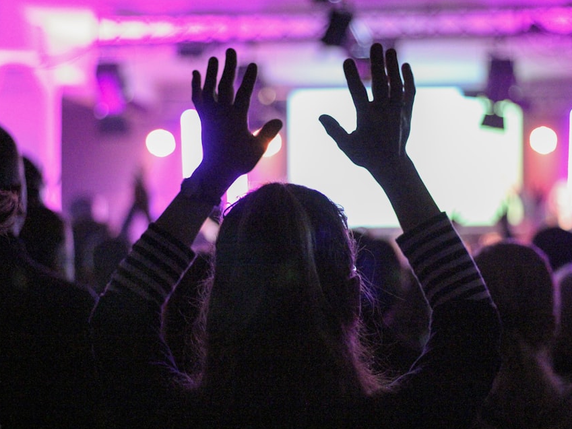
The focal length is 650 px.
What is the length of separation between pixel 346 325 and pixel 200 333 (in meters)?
0.22

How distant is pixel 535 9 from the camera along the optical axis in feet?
20.6

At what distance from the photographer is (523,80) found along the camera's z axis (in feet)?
31.9

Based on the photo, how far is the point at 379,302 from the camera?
1448 millimetres

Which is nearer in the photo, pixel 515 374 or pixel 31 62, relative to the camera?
pixel 515 374

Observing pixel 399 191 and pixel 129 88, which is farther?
pixel 129 88

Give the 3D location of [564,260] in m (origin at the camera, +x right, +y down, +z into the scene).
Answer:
(1.18, 0.19, 2.78)

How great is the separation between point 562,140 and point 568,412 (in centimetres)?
944

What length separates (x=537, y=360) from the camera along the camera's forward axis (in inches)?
54.5

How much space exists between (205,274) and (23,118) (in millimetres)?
5539

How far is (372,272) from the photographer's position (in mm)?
1811

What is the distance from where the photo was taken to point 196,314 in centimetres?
137

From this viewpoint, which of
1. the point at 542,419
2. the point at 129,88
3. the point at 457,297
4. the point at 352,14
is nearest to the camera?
the point at 457,297

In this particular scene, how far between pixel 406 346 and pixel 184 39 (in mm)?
5508

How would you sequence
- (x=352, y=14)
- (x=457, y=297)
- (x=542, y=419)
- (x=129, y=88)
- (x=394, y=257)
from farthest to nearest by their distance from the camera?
(x=129, y=88) > (x=352, y=14) > (x=394, y=257) > (x=542, y=419) > (x=457, y=297)

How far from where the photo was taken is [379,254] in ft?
6.82

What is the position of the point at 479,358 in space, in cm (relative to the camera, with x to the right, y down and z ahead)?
(23, 17, 79)

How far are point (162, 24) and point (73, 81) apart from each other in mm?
1887

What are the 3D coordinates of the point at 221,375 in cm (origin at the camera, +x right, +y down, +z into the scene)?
(-8, 20, 80)

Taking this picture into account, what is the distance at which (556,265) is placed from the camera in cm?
281

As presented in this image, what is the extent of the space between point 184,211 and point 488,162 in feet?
27.1

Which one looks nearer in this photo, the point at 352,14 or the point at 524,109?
the point at 352,14

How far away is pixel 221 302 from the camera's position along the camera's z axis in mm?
811
